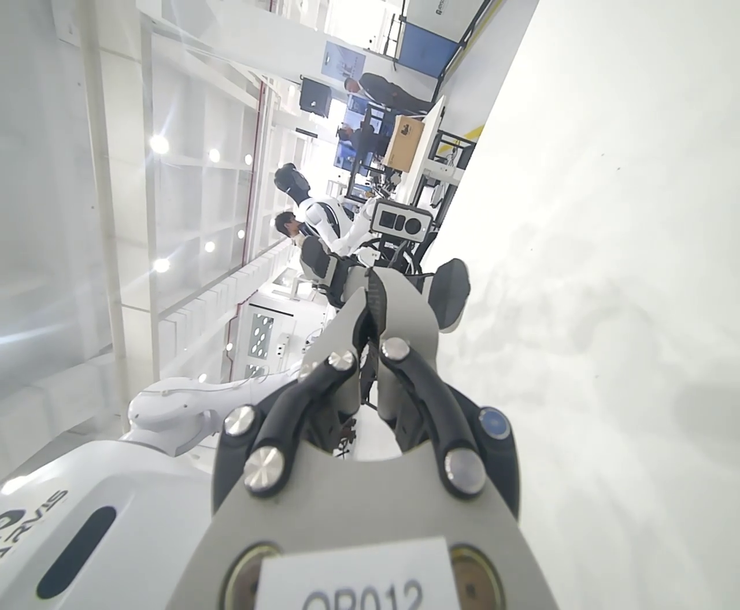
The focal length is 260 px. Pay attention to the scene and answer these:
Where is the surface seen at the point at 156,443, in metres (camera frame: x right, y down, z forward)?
(-0.382, 0.262, 0.427)

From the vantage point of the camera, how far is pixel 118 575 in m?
0.249

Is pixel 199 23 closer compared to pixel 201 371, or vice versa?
pixel 199 23

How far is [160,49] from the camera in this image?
3071 mm

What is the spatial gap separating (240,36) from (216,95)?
36.82 inches

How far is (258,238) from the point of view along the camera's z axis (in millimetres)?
5302

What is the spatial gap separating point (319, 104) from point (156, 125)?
213.0 cm

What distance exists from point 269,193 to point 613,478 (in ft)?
19.697

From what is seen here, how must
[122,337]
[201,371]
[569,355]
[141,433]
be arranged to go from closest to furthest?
[569,355], [141,433], [122,337], [201,371]

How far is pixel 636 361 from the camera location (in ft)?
0.491

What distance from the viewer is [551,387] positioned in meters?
0.200

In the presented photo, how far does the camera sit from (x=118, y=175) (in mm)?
3117

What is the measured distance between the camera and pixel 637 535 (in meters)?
0.126

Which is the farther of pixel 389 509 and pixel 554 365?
pixel 554 365

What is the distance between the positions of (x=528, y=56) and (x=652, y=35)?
24.0 cm

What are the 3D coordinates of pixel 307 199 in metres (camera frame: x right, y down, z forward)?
(-0.486, -0.532, 1.570)

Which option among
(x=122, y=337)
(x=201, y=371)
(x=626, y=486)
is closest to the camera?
(x=626, y=486)

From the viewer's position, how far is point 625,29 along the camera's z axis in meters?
0.219

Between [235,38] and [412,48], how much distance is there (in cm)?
238.4

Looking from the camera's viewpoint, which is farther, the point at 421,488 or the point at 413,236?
the point at 413,236

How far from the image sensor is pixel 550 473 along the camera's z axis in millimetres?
181

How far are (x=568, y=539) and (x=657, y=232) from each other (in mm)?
195

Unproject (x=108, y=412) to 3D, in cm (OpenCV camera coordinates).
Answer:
(-404.9, 183.7, 373.1)
